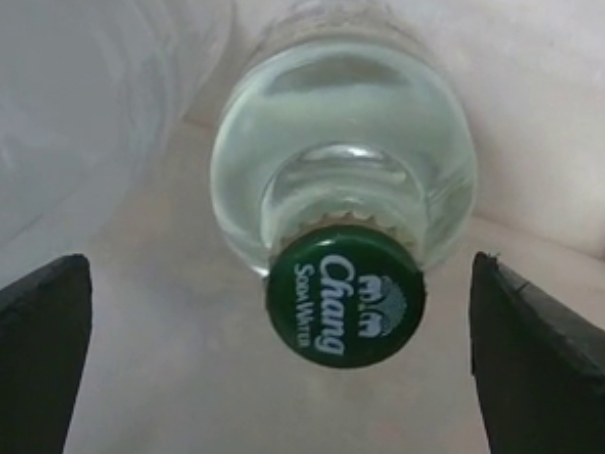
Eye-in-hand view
The camera sees point x=389, y=5 at a depth of 277 mm.
The z-distance from the camera to point x=422, y=105 is 175 mm.
The distance from point x=229, y=236 to point x=37, y=154 is 61 mm.
The depth of point x=440, y=13 is 278 mm.
